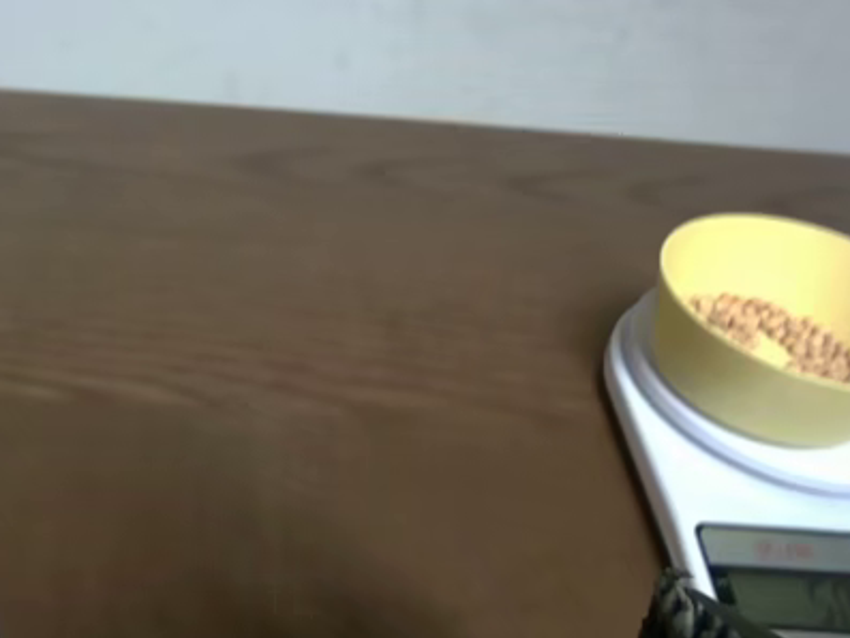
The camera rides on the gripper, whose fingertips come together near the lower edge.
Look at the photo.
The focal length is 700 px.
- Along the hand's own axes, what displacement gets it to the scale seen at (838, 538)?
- right: 20.4 cm, down: 10.3 cm, forward: 14.7 cm
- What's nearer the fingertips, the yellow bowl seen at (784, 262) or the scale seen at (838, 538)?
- the scale
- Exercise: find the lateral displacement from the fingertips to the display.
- right: 18.1 cm
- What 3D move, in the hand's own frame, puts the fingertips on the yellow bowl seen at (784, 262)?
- right: 22.6 cm, down: 2.4 cm, forward: 25.8 cm
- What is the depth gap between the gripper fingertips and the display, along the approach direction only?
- 12.1 cm
